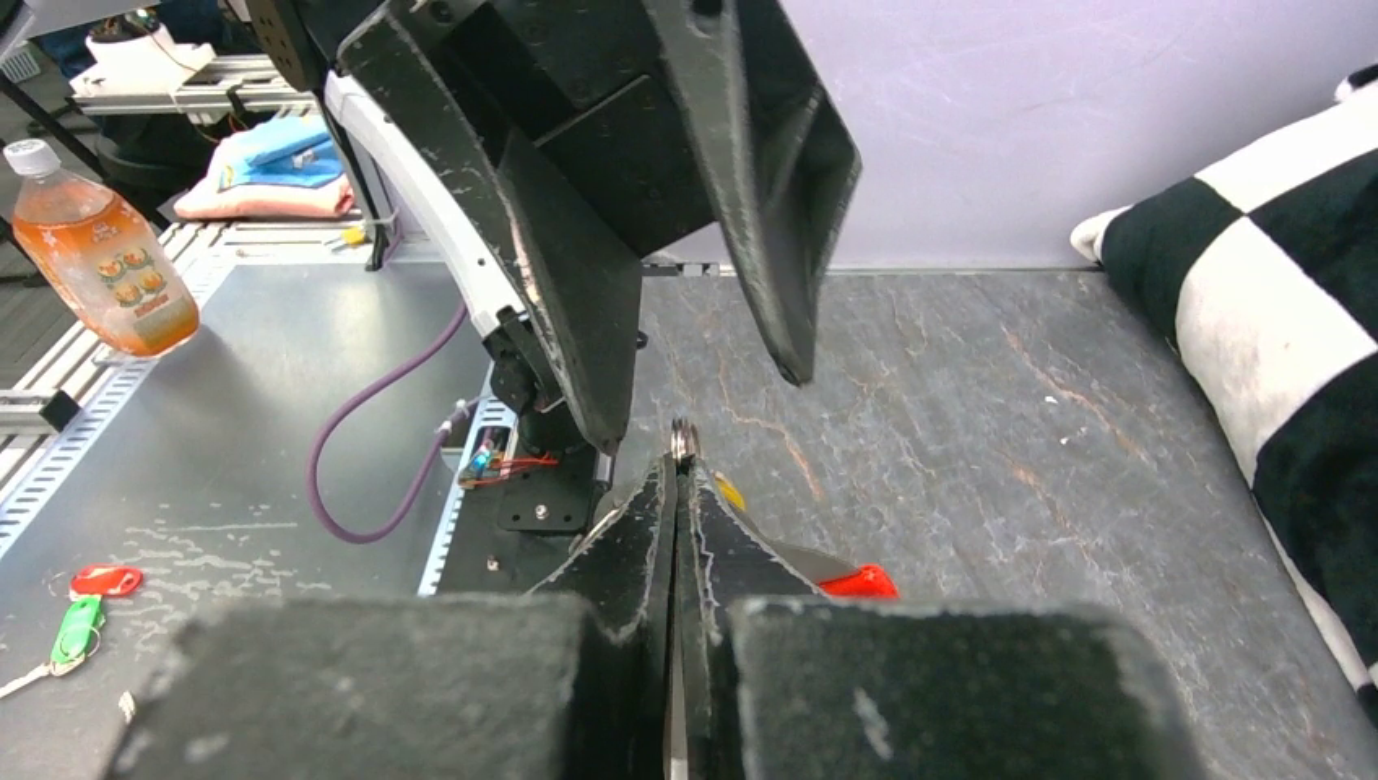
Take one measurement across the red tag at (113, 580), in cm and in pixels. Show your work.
True size ≈ 5.0 cm
Endpoints: (72, 580), (140, 580)
Size in pixels = 140 - 72 = 68 px
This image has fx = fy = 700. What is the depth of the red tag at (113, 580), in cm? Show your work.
Distance from the camera = focal length × true size / size in pixels = 700 × 5.0 / 68 = 51.5 cm
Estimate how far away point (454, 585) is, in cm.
50.8
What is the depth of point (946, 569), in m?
0.508
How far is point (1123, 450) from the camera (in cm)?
57.6
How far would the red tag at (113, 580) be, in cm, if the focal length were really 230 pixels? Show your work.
Distance from the camera = focal length × true size / size in pixels = 230 × 5.0 / 68 = 16.9 cm
